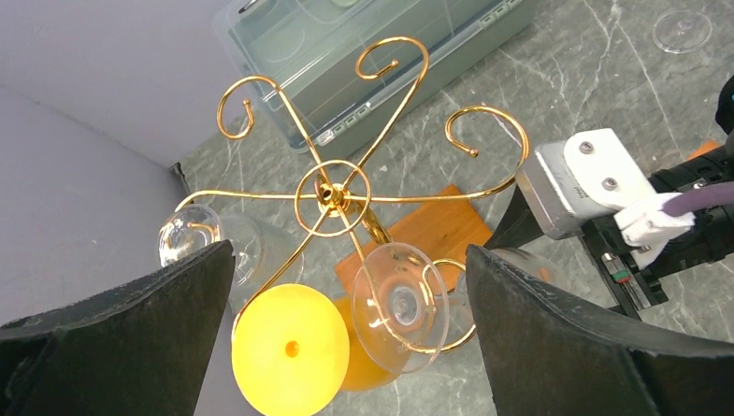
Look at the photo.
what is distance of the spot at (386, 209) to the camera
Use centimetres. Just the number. 61.3
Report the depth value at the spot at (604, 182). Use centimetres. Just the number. 17.3
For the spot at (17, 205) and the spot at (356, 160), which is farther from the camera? spot at (356, 160)
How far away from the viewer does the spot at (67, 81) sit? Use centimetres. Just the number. 57.7
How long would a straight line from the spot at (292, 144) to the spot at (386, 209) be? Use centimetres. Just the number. 17.0
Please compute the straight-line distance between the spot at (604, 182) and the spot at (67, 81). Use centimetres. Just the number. 69.5
